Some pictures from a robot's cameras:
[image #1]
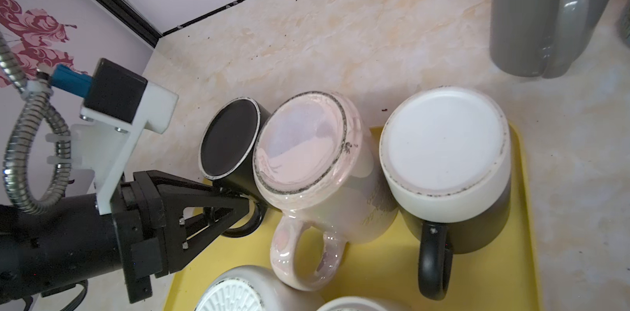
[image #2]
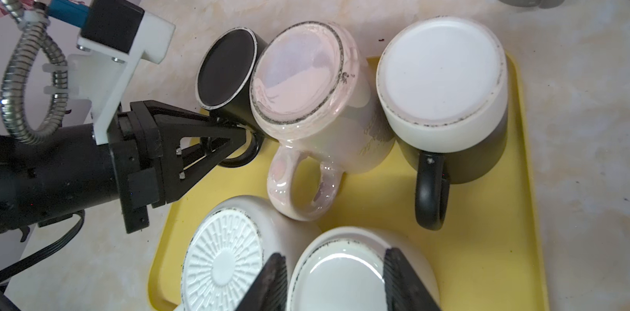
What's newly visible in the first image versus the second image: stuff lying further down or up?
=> up
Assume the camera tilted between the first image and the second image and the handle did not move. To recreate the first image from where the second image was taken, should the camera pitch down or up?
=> up
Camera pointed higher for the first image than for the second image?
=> yes
